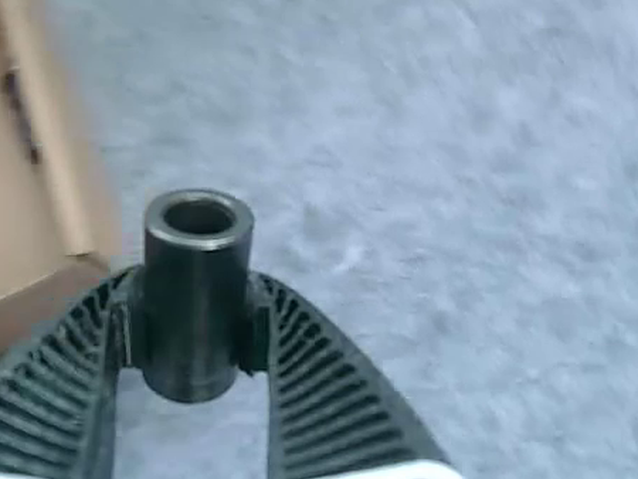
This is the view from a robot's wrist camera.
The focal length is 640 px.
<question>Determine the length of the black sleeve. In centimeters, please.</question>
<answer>3.8</answer>
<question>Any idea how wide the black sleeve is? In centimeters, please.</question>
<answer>2.0</answer>
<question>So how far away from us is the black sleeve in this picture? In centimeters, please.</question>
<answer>10.4</answer>
